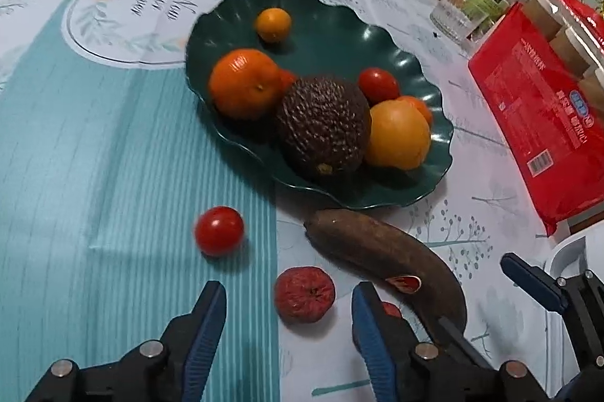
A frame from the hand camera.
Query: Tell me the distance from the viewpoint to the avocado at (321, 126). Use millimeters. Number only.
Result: 170
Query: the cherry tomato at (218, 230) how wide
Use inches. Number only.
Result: 1.1
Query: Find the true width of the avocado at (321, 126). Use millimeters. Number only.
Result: 57
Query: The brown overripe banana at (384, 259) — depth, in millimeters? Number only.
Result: 182
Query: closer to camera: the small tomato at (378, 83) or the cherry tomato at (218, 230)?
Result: cherry tomato
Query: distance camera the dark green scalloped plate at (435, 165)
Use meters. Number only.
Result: 0.241
